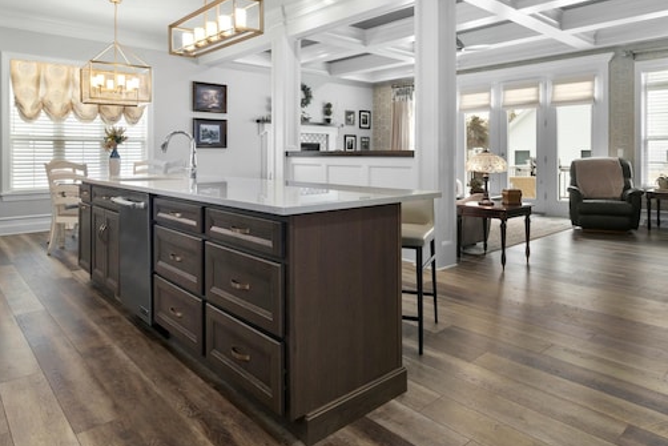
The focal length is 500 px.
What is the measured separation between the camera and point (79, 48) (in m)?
7.14

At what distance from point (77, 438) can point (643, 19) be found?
674 centimetres

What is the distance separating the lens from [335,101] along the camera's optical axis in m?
10.2

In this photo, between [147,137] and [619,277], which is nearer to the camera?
[619,277]

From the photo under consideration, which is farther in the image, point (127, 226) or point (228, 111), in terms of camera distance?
point (228, 111)

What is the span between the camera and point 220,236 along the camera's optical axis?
6.94ft

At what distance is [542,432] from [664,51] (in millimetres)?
6946

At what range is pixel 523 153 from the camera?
8489 millimetres

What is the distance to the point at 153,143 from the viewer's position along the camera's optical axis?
7.82m

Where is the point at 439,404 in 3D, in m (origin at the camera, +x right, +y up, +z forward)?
(0.44, -0.74, 2.04)

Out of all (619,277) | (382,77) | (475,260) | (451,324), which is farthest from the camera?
(382,77)

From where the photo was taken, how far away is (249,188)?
261 centimetres

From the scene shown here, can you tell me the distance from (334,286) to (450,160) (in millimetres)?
2917

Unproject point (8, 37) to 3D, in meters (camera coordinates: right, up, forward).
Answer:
(-4.16, 2.38, 6.62)

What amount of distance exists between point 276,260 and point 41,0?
6044 mm

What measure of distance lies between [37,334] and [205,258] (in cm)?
144

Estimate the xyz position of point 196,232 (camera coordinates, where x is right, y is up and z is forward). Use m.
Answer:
(-0.62, -0.04, 2.30)

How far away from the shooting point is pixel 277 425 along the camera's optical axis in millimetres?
1930

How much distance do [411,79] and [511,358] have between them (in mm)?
8412

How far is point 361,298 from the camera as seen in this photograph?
1.96 metres

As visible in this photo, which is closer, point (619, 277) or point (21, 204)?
point (619, 277)

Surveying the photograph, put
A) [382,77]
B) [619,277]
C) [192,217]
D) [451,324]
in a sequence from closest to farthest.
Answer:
[192,217]
[451,324]
[619,277]
[382,77]

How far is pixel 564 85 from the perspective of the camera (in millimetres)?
7673
